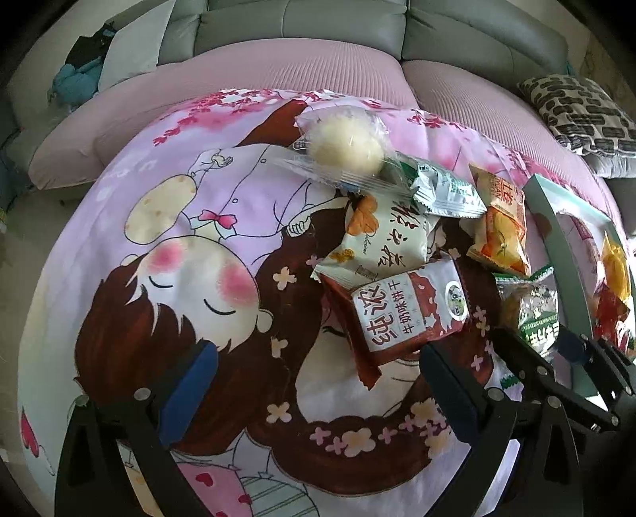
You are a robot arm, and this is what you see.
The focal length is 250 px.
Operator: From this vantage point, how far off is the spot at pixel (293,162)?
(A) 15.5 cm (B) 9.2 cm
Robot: A
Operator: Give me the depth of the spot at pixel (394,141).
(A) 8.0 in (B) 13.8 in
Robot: A
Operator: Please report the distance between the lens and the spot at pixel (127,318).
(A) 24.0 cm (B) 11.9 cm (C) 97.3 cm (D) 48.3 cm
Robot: B
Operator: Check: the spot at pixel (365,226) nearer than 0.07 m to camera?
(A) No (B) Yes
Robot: A
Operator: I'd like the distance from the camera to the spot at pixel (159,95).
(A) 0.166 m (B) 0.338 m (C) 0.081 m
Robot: B
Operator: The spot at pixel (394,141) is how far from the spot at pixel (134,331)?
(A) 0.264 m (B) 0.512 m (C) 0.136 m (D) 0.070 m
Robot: A
